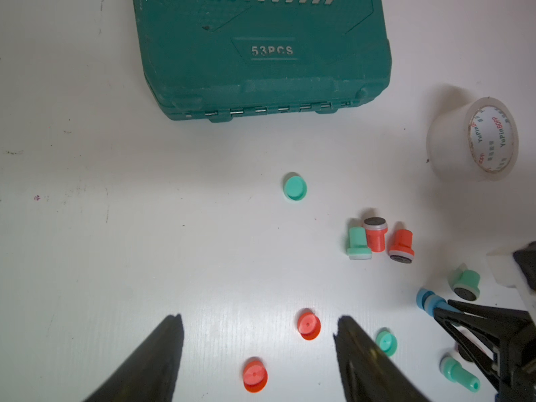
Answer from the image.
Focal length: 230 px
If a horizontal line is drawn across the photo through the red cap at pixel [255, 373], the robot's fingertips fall above it.
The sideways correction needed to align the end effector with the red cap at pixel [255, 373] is 5 millimeters to the left.
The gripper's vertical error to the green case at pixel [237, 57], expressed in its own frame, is 104 millimeters up.
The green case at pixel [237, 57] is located 196 millimeters from the end effector's fingertips.
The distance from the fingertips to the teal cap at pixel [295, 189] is 180 millimeters.
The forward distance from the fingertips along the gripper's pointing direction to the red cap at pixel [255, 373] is 74 millimeters.
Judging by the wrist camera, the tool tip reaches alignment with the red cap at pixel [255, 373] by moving down.
